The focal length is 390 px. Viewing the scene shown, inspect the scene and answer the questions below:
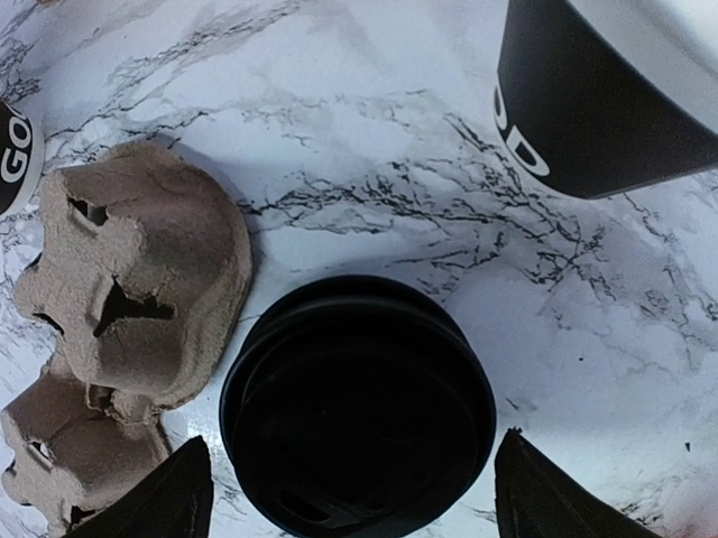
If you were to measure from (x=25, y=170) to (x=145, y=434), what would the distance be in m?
0.16

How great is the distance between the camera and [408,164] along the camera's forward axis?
0.470ft

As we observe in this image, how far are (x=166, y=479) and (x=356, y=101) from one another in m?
0.14

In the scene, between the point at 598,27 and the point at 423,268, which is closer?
the point at 598,27

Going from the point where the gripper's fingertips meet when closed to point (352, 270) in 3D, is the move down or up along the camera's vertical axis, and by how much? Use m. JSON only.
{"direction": "up", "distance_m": 0.050}

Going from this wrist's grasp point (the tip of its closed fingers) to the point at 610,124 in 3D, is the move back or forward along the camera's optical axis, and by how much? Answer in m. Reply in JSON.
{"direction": "back", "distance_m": 0.031}

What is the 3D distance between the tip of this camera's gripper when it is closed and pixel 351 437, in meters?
0.007

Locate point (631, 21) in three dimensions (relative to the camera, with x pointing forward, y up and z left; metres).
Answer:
(0.037, 0.035, -0.040)

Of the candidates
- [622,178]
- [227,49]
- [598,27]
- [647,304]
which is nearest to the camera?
[598,27]

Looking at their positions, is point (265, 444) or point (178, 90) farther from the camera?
point (178, 90)

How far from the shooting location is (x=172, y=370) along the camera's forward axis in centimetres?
13.6

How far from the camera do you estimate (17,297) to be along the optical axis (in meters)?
0.11

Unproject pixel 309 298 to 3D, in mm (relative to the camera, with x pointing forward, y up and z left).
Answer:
(136, -12, 14)

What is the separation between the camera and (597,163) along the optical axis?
0.08m

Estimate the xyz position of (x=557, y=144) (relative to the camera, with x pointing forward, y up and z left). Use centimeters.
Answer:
(9.0, 3.2, -5.5)

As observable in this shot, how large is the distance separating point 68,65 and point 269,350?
0.23m

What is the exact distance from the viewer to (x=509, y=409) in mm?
133

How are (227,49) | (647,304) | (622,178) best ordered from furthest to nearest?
(227,49)
(647,304)
(622,178)

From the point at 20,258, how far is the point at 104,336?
0.14 m

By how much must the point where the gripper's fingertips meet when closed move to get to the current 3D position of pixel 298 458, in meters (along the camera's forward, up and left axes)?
(0.005, -0.002, 0.016)

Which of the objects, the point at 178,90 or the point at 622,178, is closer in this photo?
the point at 622,178

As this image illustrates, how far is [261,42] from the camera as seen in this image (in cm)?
15.6

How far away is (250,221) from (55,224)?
0.253 ft

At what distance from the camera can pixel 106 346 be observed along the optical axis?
108 millimetres

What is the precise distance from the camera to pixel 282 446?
99 millimetres

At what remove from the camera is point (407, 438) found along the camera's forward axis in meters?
0.10

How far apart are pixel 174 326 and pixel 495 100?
0.485 feet
